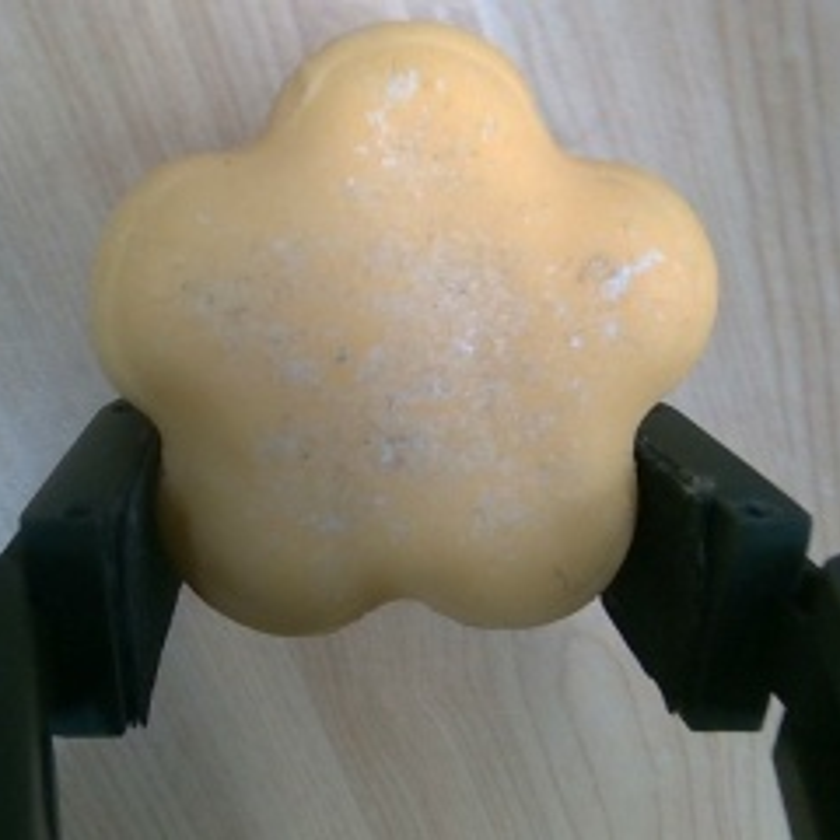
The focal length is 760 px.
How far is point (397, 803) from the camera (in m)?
0.136
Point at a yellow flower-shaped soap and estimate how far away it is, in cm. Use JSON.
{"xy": [404, 295], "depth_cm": 6.9}
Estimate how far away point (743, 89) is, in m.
0.112
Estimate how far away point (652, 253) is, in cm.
7.2
